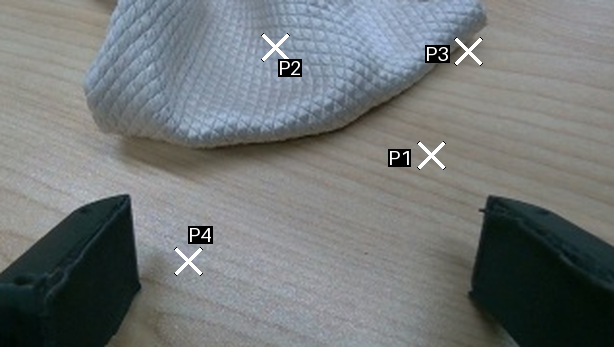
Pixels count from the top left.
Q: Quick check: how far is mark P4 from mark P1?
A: Just about 7.2 cm.
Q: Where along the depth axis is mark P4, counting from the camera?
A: I'd estimate 10.0 cm.
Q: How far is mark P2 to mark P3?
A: ~6.4 cm
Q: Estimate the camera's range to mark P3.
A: Maybe 14.4 cm.
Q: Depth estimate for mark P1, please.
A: Roughly 12.1 cm from the viewpoint.
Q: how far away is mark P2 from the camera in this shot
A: Somewhere near 12.7 cm.
